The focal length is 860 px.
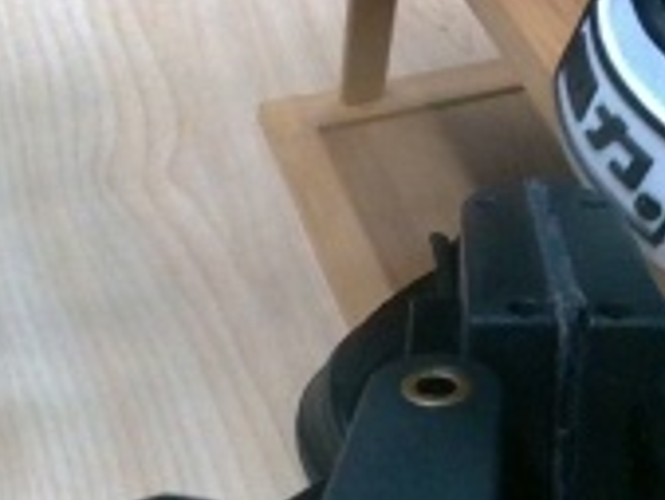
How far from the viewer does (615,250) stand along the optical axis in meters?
0.090

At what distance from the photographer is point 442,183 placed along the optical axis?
1.223ft

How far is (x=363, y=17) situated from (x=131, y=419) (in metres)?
0.177

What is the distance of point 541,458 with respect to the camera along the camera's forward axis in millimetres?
82

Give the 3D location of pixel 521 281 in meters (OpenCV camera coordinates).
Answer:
(0.019, 0.003, 0.086)

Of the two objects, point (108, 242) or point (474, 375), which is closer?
point (474, 375)

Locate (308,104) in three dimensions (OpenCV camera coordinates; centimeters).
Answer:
(-0.9, -6.6, 38.8)

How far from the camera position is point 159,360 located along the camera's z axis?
1.054 feet

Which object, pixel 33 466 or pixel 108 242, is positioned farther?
pixel 108 242

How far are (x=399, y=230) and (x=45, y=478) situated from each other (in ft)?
0.520

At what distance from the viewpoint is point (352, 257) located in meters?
0.340

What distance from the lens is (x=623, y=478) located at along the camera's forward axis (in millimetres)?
79

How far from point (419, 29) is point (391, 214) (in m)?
0.124

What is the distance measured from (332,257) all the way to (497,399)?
0.879 ft

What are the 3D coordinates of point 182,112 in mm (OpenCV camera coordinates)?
(-65, -62, 390)

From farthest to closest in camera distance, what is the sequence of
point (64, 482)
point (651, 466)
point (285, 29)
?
point (285, 29)
point (64, 482)
point (651, 466)

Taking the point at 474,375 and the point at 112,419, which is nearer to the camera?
the point at 474,375

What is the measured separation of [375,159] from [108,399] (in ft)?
0.486

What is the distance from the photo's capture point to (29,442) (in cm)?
30.2

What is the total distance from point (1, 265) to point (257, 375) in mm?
106

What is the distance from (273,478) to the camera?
299 millimetres

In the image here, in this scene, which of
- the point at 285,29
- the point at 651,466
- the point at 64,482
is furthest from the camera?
the point at 285,29

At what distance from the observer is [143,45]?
412 mm
